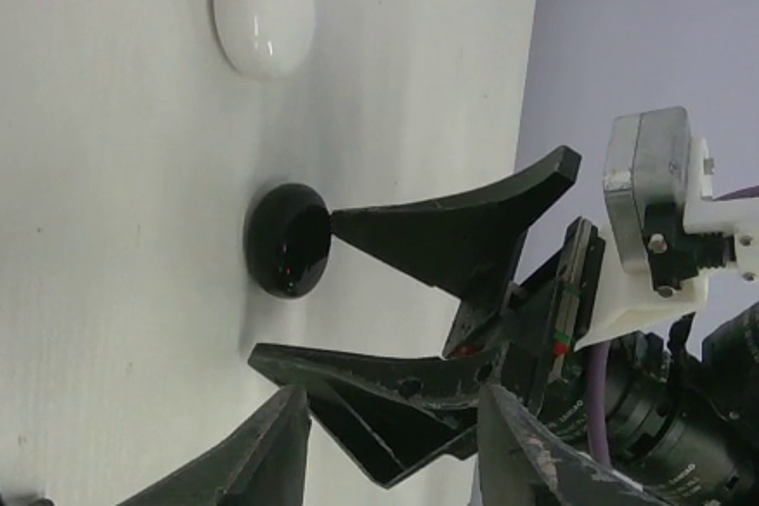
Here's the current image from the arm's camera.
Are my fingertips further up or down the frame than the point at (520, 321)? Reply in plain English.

The fingertips are further down in the frame.

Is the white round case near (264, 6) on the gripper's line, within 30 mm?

no

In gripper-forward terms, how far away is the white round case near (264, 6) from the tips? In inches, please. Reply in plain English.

The axial distance from the jaws to the white round case near (264, 6) is 5.8 in.

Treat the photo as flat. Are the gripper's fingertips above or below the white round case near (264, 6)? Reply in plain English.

The gripper's fingertips appear below the white round case near (264, 6) in the photo.

